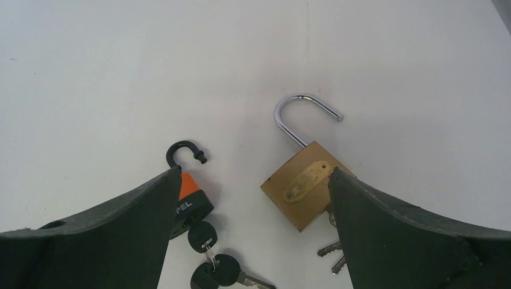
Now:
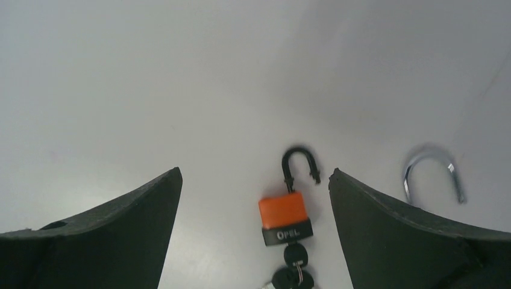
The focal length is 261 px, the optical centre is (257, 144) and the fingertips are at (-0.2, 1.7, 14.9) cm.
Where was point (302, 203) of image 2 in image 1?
[192, 180]
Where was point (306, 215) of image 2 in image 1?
[198, 189]
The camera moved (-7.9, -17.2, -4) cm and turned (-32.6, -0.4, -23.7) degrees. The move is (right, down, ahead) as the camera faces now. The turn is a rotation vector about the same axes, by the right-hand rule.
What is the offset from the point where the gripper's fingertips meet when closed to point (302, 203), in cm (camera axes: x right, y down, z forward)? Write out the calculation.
In image 1: (192, 180)
Lens distortion: small
Corrected for the turn = (192, 180) rotated by (32.6, 0.4, 23.7) degrees = (210, -6)
Shift in y = -6 - 203 = -209 px
Pixels from centre = -6 - 144 = -150 px
Depth = (focal length * move down - pixels from centre * move ahead) / shift = (261 * (-17.2) - (-150) * (-4)) / (-209) = (-4489.2 - 600) / (-209) = -5089.2 / (-209) = 24.4 cm
Right of the camera = (x - centre x) * depth / focal length = (302 - 257) * 24.4 / 261 = 4.2 cm
Down from the camera = (y - centre y) * depth / focal length = (203 - 144) * 24.4 / 261 = 5.5 cm
Offset = (right, down, depth) - fingertips = (4.2, 5.5, 24.4) - (-0.2, 1.7, 14.9) = (4.4, 3.8, 9.5) cm
Is that point where the fingertips would close? no
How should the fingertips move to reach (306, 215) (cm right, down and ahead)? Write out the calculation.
In image 1: (198, 189)
Lens distortion: small
Corrected for the turn = (198, 189) rotated by (32.6, 0.4, 23.7) degrees = (213, 7)
Shift in y = 7 - 215 = -208 px
Pixels from centre = 7 - 144 = -137 px
Depth = (focal length * move down - pixels from centre * move ahead) / shift = (261 * (-17.2) - (-137) * (-4)) / (-208) = (-4489.2 - 548) / (-208) = -5037.2 / (-208) = 24.2 cm
Right of the camera = (x - centre x) * depth / focal length = (306 - 257) * 24.2 / 261 = 4.5 cm
Down from the camera = (y - centre y) * depth / focal length = (215 - 144) * 24.2 / 261 = 6.6 cm
Offset = (right, down, depth) - fingertips = (4.5, 6.6, 24.2) - (-0.2, 1.7, 14.9) = (4.7, 4.9, 9.3) cm
Is that point where the fingertips would close? no
